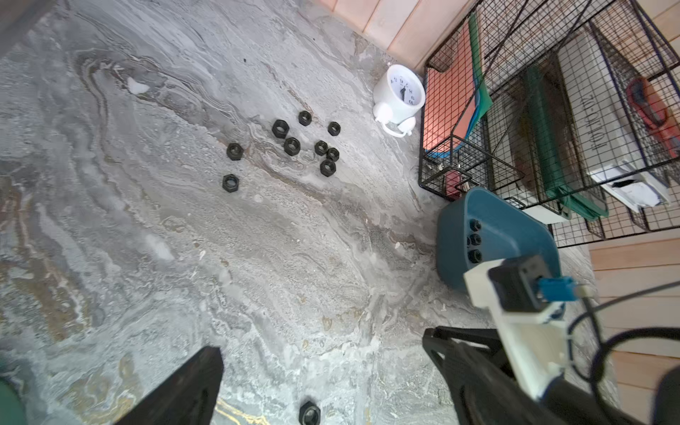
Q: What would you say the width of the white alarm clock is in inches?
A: 3.4
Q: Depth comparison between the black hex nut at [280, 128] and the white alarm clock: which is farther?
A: white alarm clock
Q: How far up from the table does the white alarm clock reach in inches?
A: 1.6
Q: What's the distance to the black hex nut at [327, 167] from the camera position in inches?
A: 13.7
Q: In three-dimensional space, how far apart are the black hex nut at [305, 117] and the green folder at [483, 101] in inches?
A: 10.4
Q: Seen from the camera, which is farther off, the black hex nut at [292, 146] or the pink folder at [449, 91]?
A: pink folder
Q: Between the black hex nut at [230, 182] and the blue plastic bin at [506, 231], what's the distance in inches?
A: 19.7
